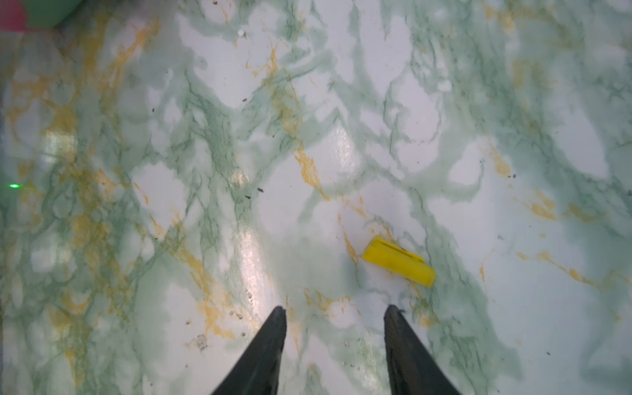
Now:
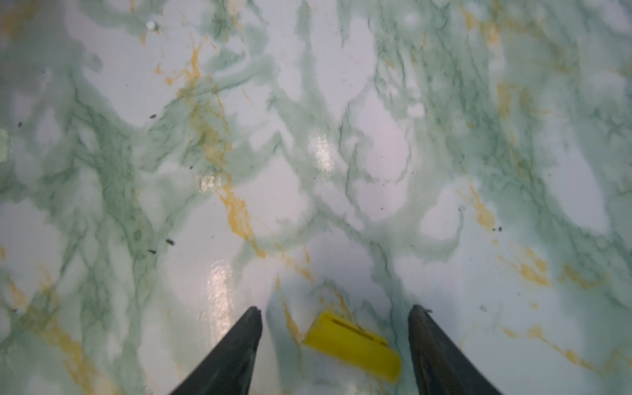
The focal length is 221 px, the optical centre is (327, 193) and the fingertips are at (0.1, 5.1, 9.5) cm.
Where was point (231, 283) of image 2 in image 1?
[305, 219]
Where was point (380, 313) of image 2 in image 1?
[417, 240]
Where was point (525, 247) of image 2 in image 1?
[536, 190]
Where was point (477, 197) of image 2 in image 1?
[495, 152]
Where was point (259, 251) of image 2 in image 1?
[325, 196]
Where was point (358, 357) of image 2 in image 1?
[402, 270]
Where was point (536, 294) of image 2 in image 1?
[544, 226]
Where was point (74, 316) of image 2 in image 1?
[196, 242]
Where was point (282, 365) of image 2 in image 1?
[344, 277]
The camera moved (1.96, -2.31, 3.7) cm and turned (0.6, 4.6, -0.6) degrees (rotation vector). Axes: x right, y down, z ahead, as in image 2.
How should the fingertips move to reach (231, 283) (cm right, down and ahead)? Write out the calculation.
Match in image 1: (305, 219)
Lens distortion: small
Without the rotation = (305, 219) rotated by (-0.6, -4.6, 0.6) degrees = (287, 221)
Parallax in y = 221 - 283 = -62 px
Pixels from centre = 221 - 193 = 28 px
Depth = (focal length · move down - pixels from centre · move ahead) / parallax = (221 · (-2.31) - 28 · 3.7) / (-62) = (-510.51 - 103.6) / (-62) = -614.11 / (-62) = 9.9 cm
Right of the camera ≈ -4.3 cm
Down from the camera ≈ 3.8 cm
Offset = (right, down, depth) - fingertips = (-4.3, 3.8, 9.9) - (0.1, 5.1, 9.5) = (-4.4, -1.3, 0.4) cm
Between the fingers? maybe
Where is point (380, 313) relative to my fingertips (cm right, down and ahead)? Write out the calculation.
Match in image 1: (417, 240)
Lens distortion: small
Without the rotation = (417, 240) rotated by (-0.6, -4.6, 0.6) degrees = (397, 242)
Parallax in y = 242 - 313 = -71 px
Pixels from centre = 242 - 193 = 49 px
Depth = (focal length · move down - pixels from centre · move ahead) / parallax = (221 · (-2.31) - 49 · 3.7) / (-71) = (-510.51 - 181.3) / (-71) = -691.81 / (-71) = 9.7 cm
Right of the camera ≈ 2.3 cm
Down from the camera ≈ 5.0 cm
Offset = (right, down, depth) - fingertips = (2.3, 5.0, 9.7) - (0.1, 5.1, 9.5) = (2.2, -0.1, 0.2) cm
Between the fingers? maybe
